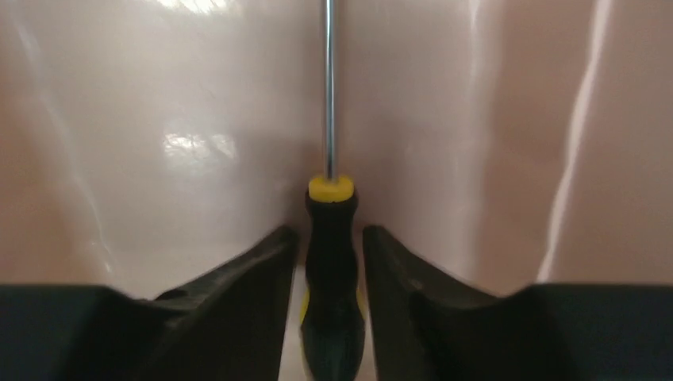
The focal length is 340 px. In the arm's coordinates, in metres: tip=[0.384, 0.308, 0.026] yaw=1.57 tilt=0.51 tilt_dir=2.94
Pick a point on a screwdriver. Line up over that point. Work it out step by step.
Screwdriver: pixel (332, 307)
Going straight down, the gripper lands at: (328, 231)
Offset right in the image ≈ 0.000 m
Offset up in the image ≈ -0.021 m
Image right, in the arm's axes = (cos(yaw), sin(yaw)) = (cos(1.57), sin(1.57)) = (0.001, 1.000)
Image up, in the arm's axes = (-sin(yaw), cos(yaw)) = (-1.000, 0.001)
Move = offset right * image right + offset up * image up = 0.000 * (0.001, 1.000) + (-0.021) * (-1.000, 0.001) = (0.021, 0.000) m
Target = tip + move = (0.384, 0.308) + (0.021, 0.000) = (0.405, 0.308) m
Length of the move = sqrt(0.021^2 + 0.000^2) = 0.021 m
Already lined up (within 0.02 m)? 0.021 >= 0.02, so no
